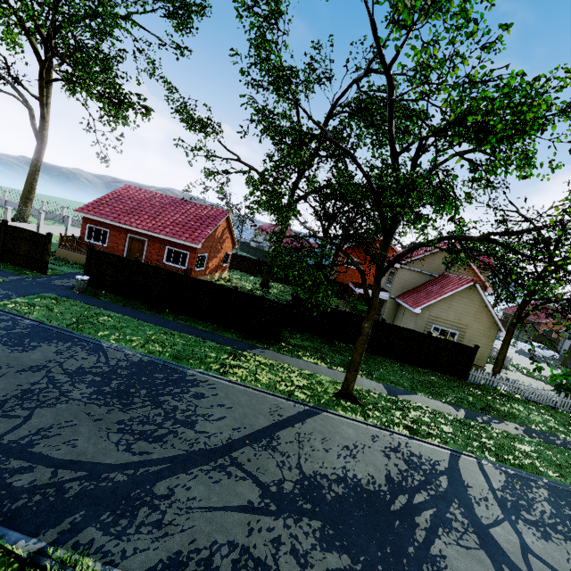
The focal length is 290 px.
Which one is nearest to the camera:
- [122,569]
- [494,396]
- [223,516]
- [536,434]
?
[122,569]

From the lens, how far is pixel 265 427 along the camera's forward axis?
9273 mm

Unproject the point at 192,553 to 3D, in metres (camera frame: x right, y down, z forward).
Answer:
(-1.73, 4.96, 5.29)

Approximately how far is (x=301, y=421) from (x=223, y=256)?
22.5 meters

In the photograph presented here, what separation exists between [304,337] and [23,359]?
13338 mm

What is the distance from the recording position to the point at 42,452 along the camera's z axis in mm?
6430

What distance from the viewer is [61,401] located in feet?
26.5

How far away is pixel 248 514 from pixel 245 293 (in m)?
11.1

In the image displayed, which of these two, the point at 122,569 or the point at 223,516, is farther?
the point at 223,516

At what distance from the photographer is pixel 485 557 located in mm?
6801

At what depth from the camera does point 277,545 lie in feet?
19.1

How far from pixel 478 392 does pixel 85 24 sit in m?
34.2

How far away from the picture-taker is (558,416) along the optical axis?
55.1 ft

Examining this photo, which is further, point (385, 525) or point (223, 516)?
point (385, 525)

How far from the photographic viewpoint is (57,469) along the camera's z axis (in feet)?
20.2

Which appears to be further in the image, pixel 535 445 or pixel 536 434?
pixel 536 434

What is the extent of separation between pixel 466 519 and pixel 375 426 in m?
3.72

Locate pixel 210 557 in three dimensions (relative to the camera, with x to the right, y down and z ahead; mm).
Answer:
(-1401, 5048, 5305)

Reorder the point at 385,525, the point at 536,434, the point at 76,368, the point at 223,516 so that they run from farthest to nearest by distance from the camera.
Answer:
1. the point at 536,434
2. the point at 76,368
3. the point at 385,525
4. the point at 223,516

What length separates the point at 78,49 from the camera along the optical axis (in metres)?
32.3

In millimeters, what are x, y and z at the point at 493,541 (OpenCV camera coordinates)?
(5330, 6540, 7305)

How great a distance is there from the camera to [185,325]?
51.5 feet

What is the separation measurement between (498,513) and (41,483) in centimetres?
1170
